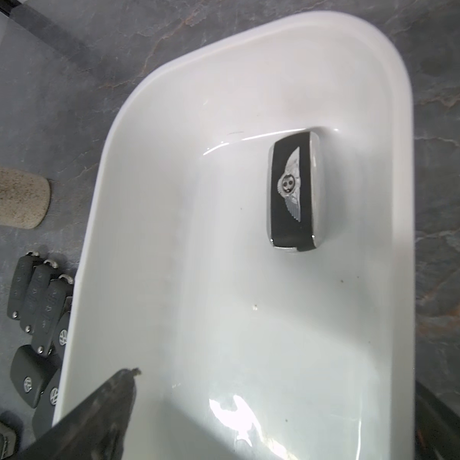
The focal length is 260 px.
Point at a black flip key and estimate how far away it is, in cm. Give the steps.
Location: (32, 371)
Edges: (18, 392), (39, 355)
Span in the image = √((39 − 18)² + (392 − 355)²) = 43 px
Real span ≈ 3.9 cm
Depth = focal length × real span / span in the image = 260 × 3.9 / 43 = 23.6 cm
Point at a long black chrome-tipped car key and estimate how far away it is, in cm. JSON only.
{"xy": [27, 262], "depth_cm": 27.8}
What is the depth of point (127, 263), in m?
0.164
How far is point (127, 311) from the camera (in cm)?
16.4
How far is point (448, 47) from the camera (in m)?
0.141
